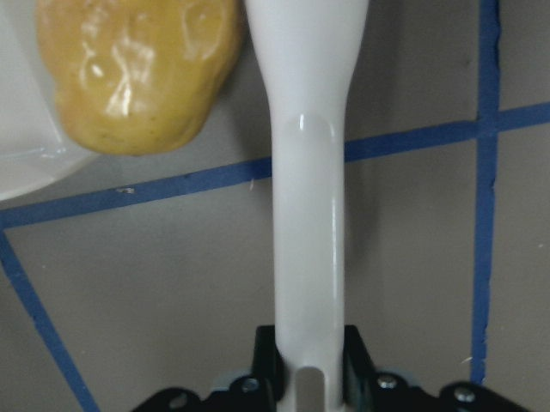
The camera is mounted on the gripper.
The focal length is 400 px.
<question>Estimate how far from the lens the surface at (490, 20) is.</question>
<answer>It's 16.4 cm away.</answer>
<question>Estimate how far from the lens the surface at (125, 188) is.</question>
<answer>It's 18.6 cm away.</answer>
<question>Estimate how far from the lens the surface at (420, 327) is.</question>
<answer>It's 23.1 cm away.</answer>
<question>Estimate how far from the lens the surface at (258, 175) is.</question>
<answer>It's 18.6 cm away.</answer>
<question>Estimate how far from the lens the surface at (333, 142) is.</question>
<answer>It's 12.5 cm away.</answer>
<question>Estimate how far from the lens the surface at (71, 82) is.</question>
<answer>It's 13.5 cm away.</answer>
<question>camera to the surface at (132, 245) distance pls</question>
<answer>It's about 19.8 cm away.</answer>
